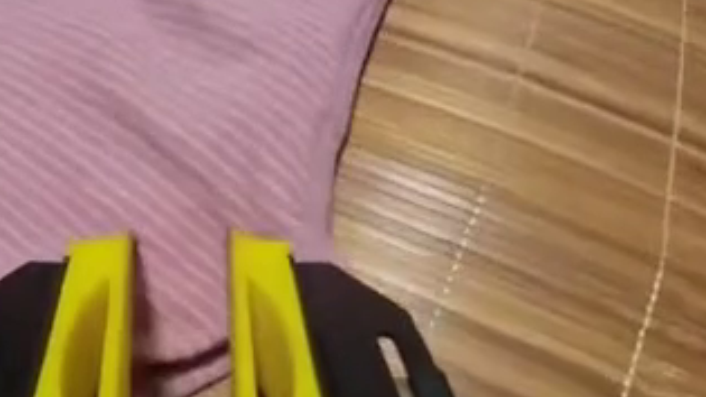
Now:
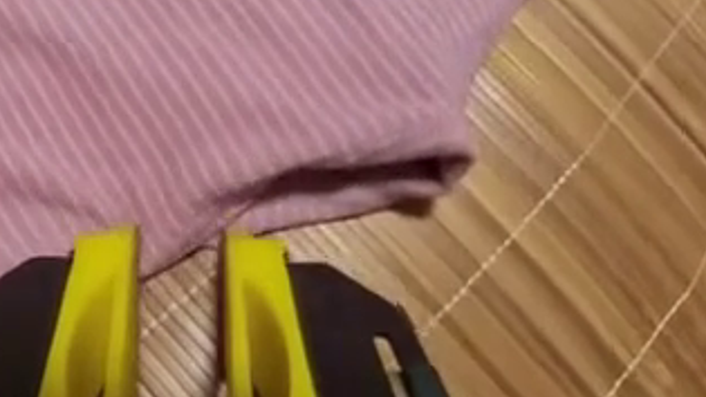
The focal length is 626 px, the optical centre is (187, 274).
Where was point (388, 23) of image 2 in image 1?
[222, 150]
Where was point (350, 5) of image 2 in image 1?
[181, 148]
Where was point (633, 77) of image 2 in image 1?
[512, 75]
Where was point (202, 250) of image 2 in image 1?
out of view
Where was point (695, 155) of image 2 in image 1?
[612, 121]
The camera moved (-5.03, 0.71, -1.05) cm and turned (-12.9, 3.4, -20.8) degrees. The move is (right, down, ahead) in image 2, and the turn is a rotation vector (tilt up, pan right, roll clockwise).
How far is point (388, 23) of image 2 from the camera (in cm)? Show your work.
In image 1: (222, 150)
Lens distortion: too large to triangulate
Depth ≈ 21.2 cm
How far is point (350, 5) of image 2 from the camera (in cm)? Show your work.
In image 1: (181, 148)
Lens distortion: too large to triangulate
Depth ≈ 21.6 cm
